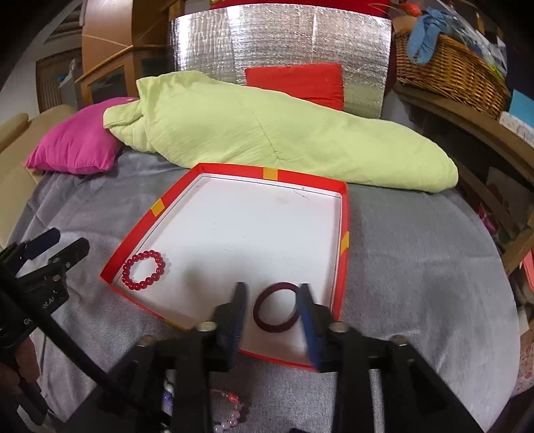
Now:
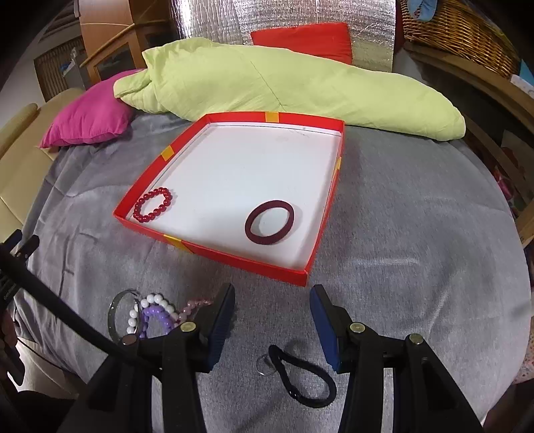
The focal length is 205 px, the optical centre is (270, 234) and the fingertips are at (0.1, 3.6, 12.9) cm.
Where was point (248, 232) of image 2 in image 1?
[257, 319]
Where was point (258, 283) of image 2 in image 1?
[271, 371]
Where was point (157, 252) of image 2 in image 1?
[154, 330]
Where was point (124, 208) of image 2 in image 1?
[111, 270]
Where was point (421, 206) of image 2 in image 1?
[418, 270]
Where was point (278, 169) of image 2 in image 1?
[281, 240]
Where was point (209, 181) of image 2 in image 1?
[206, 249]
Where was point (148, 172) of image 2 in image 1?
[136, 229]
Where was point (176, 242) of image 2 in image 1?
[174, 323]
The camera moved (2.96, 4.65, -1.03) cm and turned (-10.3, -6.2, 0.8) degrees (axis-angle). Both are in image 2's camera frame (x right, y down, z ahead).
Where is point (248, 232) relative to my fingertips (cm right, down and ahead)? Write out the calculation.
In image 1: (257, 319)
Lens distortion: too large to triangulate
Depth: about 20.0 cm
Right of the camera = (x - centre x) * depth / focal length = (248 - 270) * 20.0 / 205 = -2.1 cm
Down from the camera = (y - centre y) * depth / focal length = (232 - 234) * 20.0 / 205 = -0.2 cm
From the fingertips = (right, down, depth) - fingertips = (-2.1, -0.2, 20.0) - (0.1, 3.6, 12.9) = (-2.2, -3.8, 7.1) cm
Between the fingers? no
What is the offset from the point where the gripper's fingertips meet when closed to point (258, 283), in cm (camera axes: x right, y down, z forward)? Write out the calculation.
In image 1: (271, 371)
Lens distortion: too large to triangulate
Depth: about 17.8 cm
Right of the camera: about -1.0 cm
Down from the camera: about 4.4 cm
From the fingertips = (right, down, depth) - fingertips = (-1.0, 4.4, 17.8) - (0.1, 3.6, 12.9) = (-1.1, 0.8, 4.9) cm
Between the fingers? no
